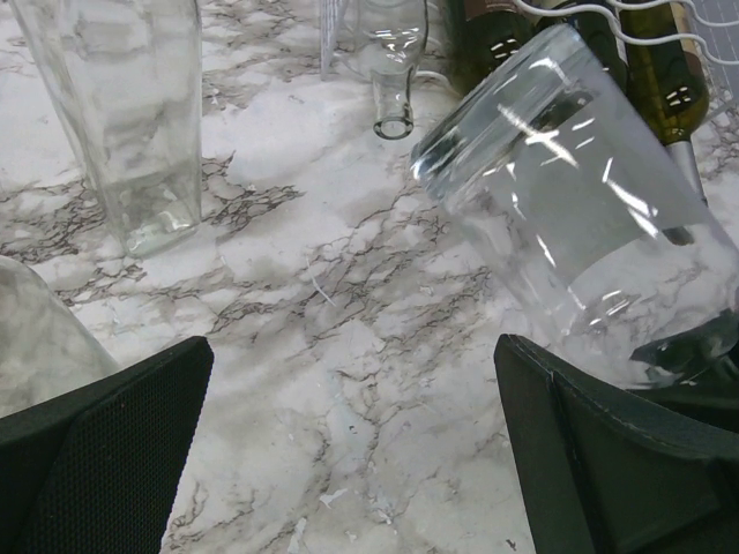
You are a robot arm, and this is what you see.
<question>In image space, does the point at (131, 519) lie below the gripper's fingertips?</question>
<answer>yes</answer>
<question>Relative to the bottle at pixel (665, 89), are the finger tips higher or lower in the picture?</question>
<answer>lower</answer>
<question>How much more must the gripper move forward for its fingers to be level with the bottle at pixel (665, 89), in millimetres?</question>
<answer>336 millimetres</answer>
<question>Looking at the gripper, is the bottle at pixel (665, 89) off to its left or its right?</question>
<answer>right</answer>
